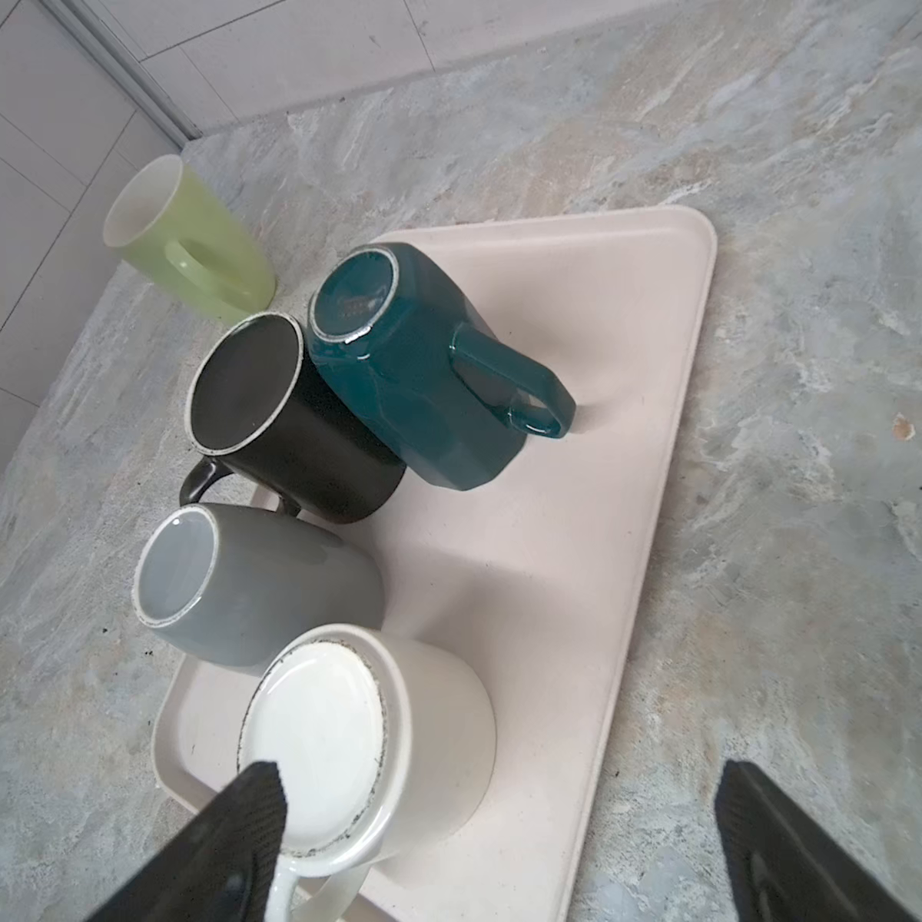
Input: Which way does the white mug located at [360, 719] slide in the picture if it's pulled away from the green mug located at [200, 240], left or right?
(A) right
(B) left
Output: A
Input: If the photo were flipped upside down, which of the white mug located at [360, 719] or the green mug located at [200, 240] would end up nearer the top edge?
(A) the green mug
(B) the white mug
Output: B
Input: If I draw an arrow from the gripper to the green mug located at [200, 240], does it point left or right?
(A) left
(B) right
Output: A
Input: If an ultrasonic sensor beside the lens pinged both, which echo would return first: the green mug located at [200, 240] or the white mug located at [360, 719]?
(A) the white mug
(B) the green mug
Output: A
